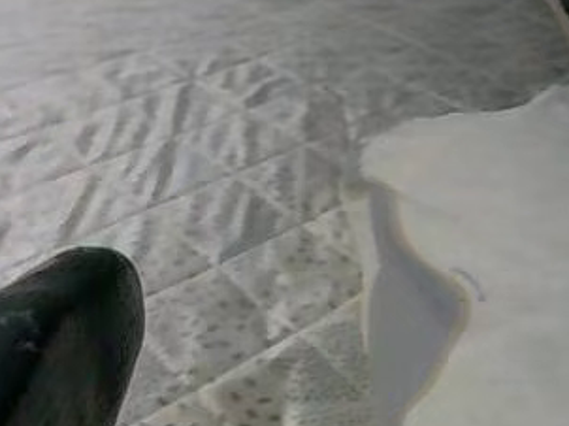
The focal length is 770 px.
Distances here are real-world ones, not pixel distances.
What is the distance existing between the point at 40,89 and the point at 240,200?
0.966 ft

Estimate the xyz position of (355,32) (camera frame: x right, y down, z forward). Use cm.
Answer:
(9.0, -22.6, 97.2)

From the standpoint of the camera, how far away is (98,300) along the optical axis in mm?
90

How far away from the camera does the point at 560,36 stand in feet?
3.205

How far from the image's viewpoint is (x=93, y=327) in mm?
87

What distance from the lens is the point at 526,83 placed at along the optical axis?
881 mm

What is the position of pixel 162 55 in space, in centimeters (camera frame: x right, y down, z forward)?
(-14.0, -18.3, 91.8)

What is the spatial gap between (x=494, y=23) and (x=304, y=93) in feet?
1.032

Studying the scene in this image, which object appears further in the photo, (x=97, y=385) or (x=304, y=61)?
(x=304, y=61)

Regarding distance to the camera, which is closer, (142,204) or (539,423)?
(539,423)

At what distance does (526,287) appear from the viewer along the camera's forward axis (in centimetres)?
38.2

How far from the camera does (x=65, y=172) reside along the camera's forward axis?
734 mm

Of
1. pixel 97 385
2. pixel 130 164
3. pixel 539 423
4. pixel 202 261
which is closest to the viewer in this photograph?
pixel 97 385

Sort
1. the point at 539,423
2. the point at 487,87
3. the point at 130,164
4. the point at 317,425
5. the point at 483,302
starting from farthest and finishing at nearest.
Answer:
the point at 487,87, the point at 130,164, the point at 317,425, the point at 483,302, the point at 539,423

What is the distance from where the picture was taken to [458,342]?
1.256ft

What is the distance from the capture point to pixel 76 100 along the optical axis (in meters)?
0.834

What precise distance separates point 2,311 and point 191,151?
2.272 ft

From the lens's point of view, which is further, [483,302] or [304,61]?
[304,61]

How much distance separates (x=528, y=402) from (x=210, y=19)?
0.764 metres

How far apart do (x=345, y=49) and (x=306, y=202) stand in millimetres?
307

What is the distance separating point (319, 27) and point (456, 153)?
49.9cm

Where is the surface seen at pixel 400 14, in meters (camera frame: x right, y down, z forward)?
(0.154, -0.262, 1.019)

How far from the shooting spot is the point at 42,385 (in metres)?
0.072
